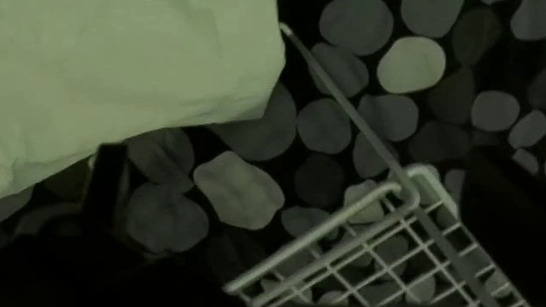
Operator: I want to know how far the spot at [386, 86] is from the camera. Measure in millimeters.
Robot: 511mm
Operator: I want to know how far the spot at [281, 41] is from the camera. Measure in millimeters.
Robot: 441mm
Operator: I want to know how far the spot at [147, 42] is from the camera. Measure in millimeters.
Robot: 405mm
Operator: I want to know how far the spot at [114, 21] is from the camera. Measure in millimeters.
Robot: 390mm
